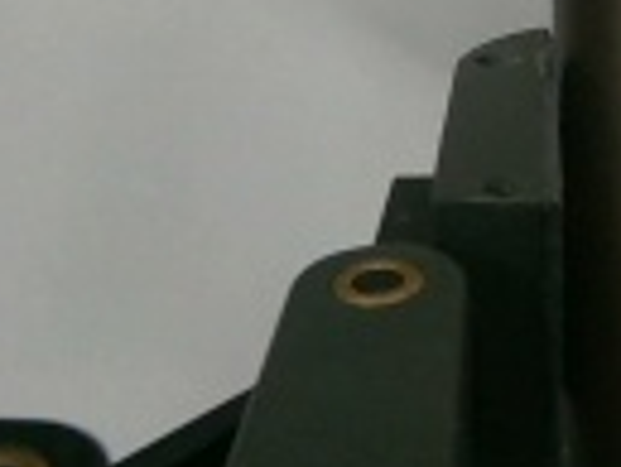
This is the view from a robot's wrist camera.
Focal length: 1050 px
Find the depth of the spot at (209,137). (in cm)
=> About 18.5 centimeters.
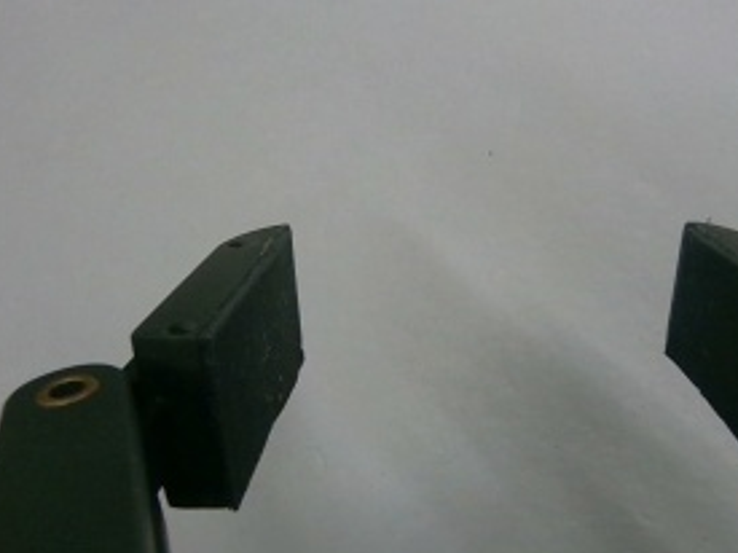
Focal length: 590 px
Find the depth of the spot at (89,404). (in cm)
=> About 7.0 centimeters.
